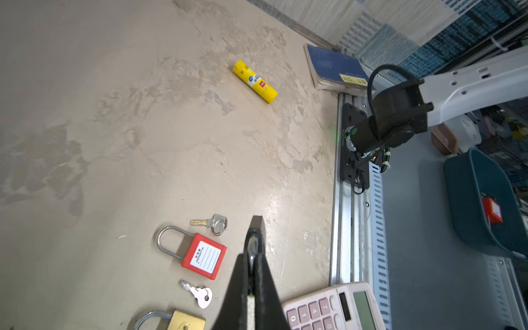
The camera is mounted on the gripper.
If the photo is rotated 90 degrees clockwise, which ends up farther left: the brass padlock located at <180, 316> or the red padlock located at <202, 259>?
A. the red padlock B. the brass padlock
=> B
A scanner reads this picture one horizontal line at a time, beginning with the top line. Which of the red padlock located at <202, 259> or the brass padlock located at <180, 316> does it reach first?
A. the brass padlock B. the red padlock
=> B
